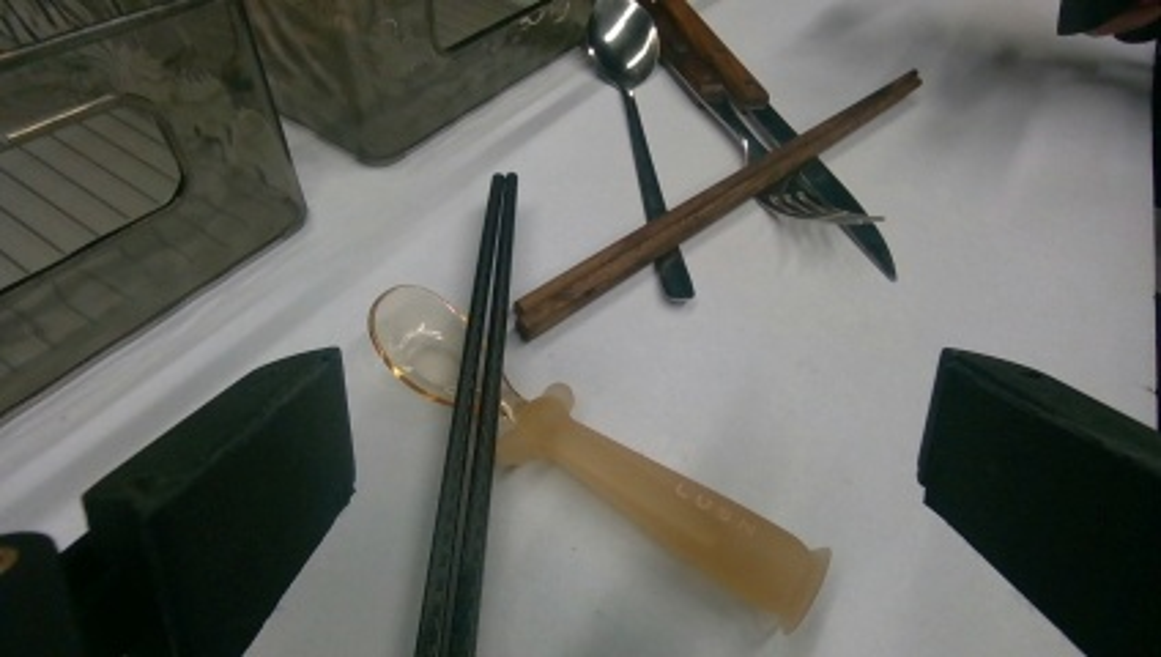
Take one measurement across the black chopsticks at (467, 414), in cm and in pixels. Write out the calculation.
Actual size ≈ 1.2 cm
Endpoints: (451, 412), (497, 419)
Size in pixels = √((497 − 451)² + (419 − 412)²) = 47 px
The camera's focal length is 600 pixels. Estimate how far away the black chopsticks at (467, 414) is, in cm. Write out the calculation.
Depth = focal length × actual size ÷ size in pixels = 600 × 1.2 ÷ 47 = 15.3 cm
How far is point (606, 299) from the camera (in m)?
0.192
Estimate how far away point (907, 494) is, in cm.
15.9
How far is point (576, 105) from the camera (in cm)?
26.3
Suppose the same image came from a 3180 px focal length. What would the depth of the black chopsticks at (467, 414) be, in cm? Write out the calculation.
Depth = focal length × actual size ÷ size in pixels = 3180 × 1.2 ÷ 47 = 81.2 cm
